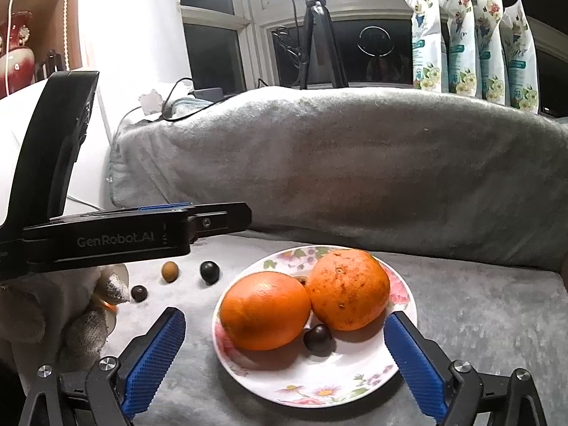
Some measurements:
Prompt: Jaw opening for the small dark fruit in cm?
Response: 2.4 cm

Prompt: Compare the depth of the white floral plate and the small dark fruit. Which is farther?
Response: the small dark fruit

